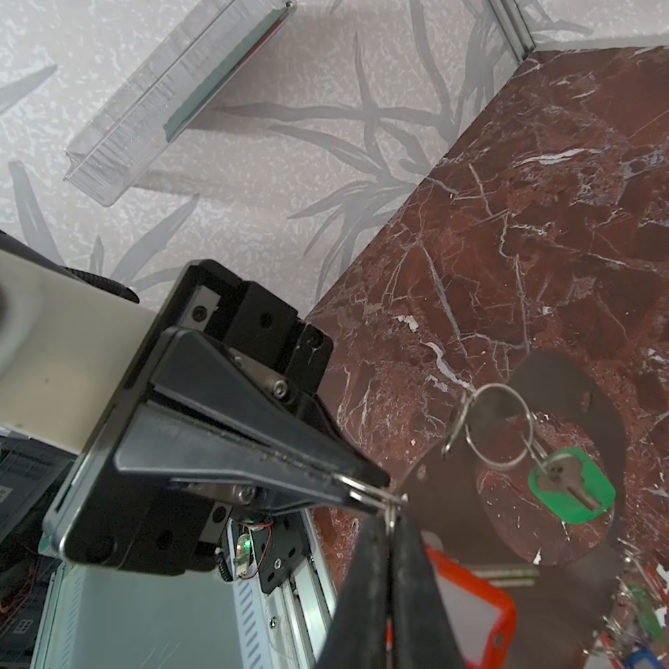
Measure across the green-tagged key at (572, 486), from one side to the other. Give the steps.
Real span ≈ 5.0 cm
Edges: (549, 508), (596, 465)
Apparent span = √((596 - 549)² + (508 - 465)²) = 64 px
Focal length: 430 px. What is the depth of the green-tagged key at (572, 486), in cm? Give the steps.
Distance from the camera = focal length · real span / apparent span = 430 · 5.0 / 64 = 33.6 cm
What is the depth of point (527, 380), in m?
0.428
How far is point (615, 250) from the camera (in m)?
0.444
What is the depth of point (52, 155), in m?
0.603
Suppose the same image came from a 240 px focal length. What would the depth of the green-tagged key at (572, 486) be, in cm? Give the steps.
Distance from the camera = focal length · real span / apparent span = 240 · 5.0 / 64 = 18.8 cm
